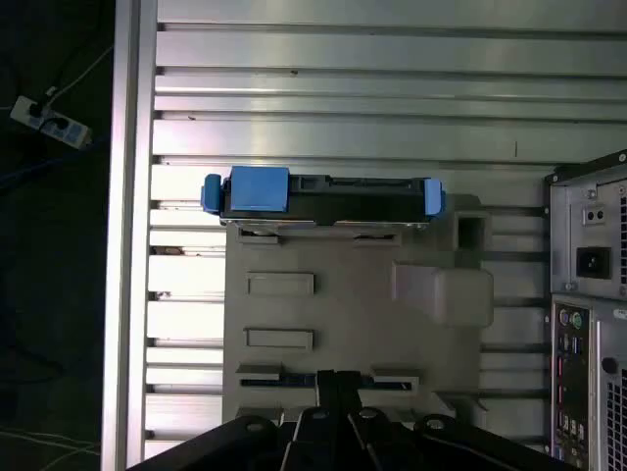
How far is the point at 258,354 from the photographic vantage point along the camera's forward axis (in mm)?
324

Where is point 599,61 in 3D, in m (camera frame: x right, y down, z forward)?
(0.256, -0.158, 0.342)

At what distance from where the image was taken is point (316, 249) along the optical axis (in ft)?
1.07

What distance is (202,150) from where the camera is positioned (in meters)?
0.34

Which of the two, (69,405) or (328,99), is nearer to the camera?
(328,99)

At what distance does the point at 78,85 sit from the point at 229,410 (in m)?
1.21

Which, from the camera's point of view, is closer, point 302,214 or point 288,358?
point 302,214

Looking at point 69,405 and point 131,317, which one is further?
point 69,405

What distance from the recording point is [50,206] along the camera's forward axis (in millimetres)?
1147

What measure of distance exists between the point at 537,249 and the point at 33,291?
1306 mm

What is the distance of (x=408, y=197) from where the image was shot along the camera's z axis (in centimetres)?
18.2

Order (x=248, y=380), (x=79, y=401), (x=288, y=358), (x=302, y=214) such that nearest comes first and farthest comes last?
(x=302, y=214) < (x=248, y=380) < (x=288, y=358) < (x=79, y=401)

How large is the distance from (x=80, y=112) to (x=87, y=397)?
848 millimetres

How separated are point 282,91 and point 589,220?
27.3 cm

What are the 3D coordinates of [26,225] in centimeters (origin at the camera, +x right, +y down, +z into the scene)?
(-84.6, -4.3, 114.5)

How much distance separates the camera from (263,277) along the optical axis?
0.32m

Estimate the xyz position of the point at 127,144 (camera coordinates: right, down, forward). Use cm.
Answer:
(-16.1, -8.3, 33.9)

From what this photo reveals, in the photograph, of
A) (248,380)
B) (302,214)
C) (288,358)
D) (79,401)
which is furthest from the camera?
(79,401)

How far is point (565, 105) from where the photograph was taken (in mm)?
341

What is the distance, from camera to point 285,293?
32.1 cm

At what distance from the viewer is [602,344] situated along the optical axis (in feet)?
0.90

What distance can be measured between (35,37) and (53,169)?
15.95 inches

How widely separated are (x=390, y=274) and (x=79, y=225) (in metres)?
1.11
